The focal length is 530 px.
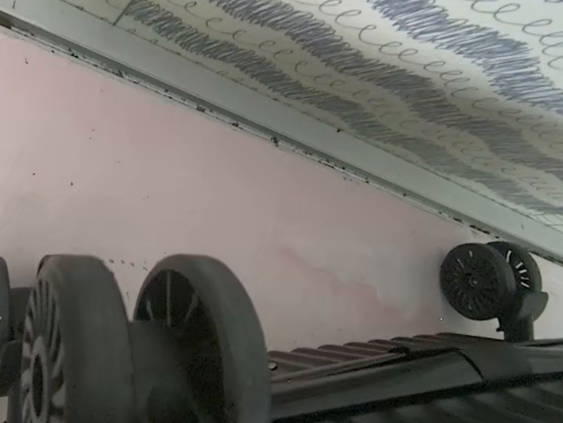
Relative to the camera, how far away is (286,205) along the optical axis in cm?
37.1

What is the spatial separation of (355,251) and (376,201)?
4.1 cm

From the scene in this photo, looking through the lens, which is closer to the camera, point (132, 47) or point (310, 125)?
point (132, 47)

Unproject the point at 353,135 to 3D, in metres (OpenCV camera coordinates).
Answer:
(0.050, -0.055, 0.419)

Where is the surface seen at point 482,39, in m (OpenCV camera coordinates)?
(0.100, -0.084, 0.299)

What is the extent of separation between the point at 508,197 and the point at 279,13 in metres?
0.298

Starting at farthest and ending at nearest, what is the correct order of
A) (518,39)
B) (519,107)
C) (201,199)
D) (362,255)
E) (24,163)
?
(362,255) → (519,107) → (201,199) → (518,39) → (24,163)

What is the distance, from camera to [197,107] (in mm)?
341

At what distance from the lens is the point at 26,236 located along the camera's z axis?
0.266 metres

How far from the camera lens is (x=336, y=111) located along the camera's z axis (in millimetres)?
388

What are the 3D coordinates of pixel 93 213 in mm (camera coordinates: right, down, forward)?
(-108, 1, 290)

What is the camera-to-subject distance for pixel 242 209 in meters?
0.350

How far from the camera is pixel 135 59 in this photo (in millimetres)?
316

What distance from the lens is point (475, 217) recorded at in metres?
0.485

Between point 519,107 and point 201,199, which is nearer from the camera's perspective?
point 201,199

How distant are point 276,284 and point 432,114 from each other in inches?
5.85

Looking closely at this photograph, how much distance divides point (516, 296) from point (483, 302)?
21 mm

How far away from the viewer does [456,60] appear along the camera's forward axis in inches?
12.63

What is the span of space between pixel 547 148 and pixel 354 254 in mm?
149

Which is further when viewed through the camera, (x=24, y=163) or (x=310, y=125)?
(x=310, y=125)

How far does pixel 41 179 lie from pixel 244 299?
0.730ft

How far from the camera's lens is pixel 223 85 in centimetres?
35.4

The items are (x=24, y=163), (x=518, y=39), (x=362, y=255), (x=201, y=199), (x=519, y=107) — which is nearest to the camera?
(x=24, y=163)
